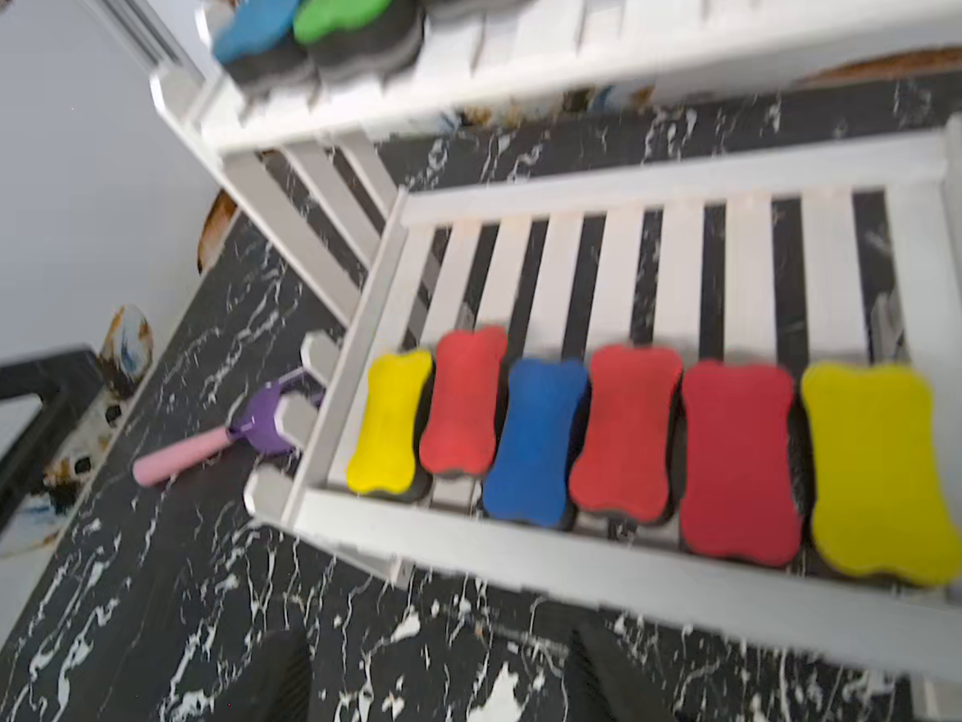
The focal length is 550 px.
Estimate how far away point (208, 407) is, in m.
0.564
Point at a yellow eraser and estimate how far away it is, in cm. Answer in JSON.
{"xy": [882, 514], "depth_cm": 17.8}
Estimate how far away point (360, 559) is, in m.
0.345
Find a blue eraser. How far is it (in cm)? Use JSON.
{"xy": [548, 387], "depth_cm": 24.6}
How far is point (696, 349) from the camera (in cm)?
25.0
